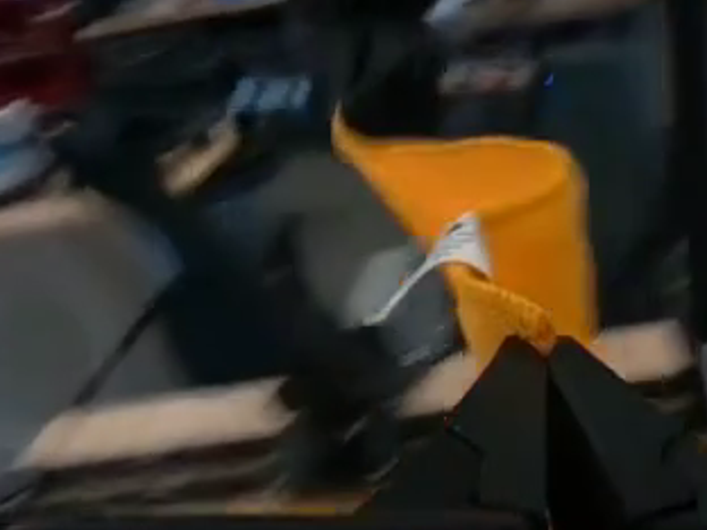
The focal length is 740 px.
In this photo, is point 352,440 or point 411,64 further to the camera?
point 352,440

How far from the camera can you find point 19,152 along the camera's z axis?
2.098 metres

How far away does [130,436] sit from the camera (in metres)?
0.869

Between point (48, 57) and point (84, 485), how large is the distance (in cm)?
322.7

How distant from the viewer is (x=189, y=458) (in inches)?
31.70

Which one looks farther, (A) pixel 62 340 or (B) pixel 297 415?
(A) pixel 62 340

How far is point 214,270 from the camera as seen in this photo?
0.666m

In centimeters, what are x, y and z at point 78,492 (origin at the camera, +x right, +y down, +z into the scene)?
(-27.4, 23.2, 81.1)

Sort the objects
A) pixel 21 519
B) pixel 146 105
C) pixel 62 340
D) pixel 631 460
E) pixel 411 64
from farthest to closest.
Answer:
pixel 62 340
pixel 21 519
pixel 146 105
pixel 411 64
pixel 631 460

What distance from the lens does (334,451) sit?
696 millimetres

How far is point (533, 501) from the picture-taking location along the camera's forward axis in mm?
62

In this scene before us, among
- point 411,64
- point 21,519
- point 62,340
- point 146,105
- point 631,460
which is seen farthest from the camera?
point 62,340

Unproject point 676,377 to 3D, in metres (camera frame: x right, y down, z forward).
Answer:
(0.322, 0.113, 0.693)

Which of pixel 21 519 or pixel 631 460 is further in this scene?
pixel 21 519

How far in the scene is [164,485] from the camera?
783mm

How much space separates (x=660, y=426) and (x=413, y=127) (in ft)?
1.112

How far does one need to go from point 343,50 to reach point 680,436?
0.363m

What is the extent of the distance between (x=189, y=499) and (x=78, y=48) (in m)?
3.248

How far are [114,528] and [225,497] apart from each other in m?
0.748

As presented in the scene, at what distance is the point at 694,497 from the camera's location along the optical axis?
2.27 inches

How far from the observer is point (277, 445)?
31.03 inches

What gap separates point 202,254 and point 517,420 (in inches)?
23.87

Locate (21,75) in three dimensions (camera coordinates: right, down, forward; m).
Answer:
(-1.504, -0.878, 3.686)
